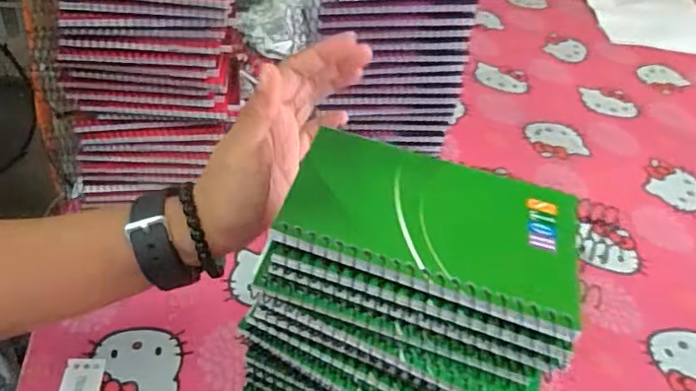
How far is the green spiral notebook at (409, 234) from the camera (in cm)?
26.9
